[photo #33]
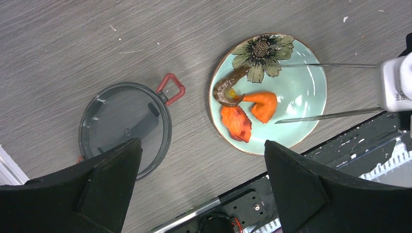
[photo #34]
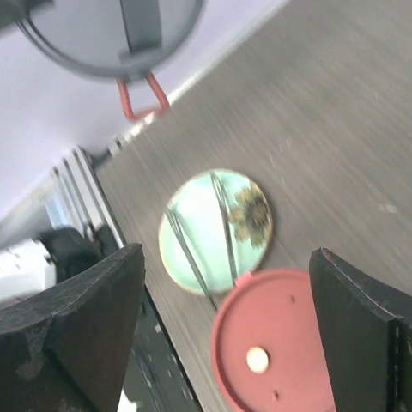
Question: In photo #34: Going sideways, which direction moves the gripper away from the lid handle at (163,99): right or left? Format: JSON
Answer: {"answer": "right"}

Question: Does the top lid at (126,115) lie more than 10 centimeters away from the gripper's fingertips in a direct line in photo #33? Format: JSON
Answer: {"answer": true}

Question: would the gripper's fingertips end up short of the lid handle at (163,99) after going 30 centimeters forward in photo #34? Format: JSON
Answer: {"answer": false}

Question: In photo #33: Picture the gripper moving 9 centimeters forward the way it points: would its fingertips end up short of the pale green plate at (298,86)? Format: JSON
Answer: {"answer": true}

